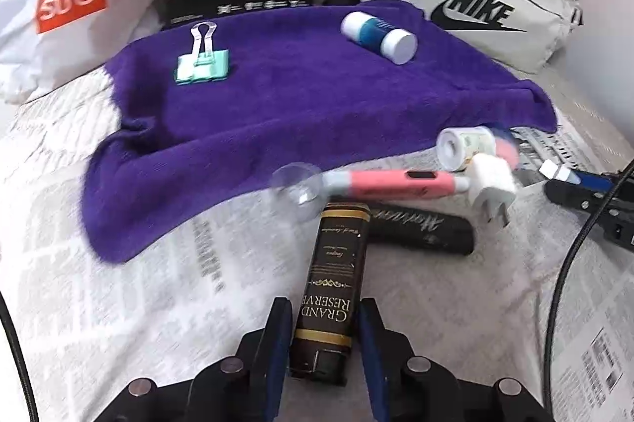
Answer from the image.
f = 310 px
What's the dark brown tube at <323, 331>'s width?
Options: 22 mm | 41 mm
22 mm
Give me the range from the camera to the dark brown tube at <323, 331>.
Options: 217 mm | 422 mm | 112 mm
112 mm
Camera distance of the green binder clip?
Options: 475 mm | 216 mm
216 mm
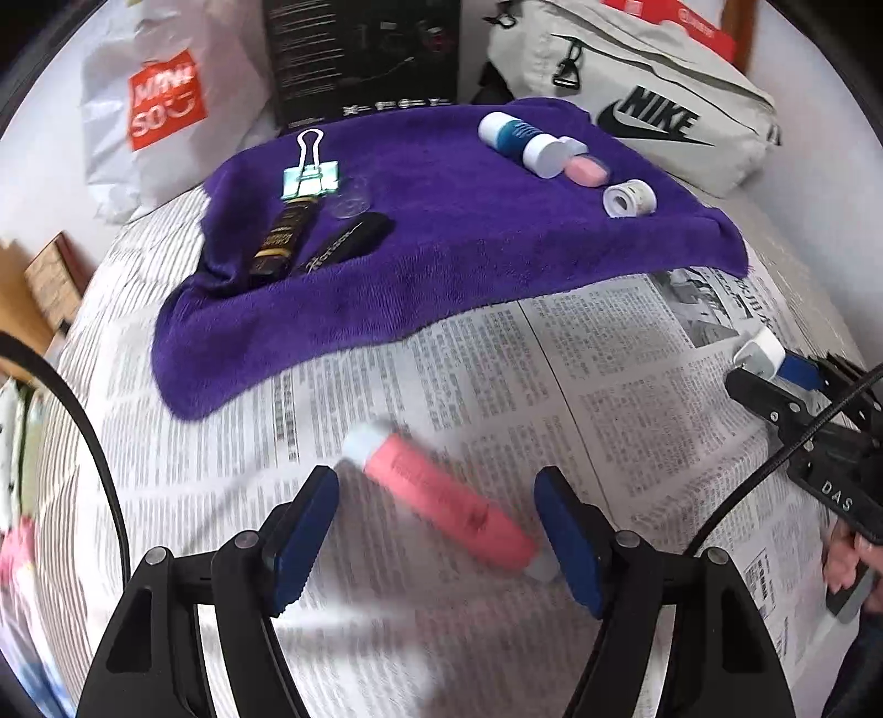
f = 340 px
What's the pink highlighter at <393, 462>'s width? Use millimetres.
17 mm
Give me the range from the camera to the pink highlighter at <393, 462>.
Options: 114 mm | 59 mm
114 mm
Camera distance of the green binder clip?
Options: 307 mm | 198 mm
198 mm
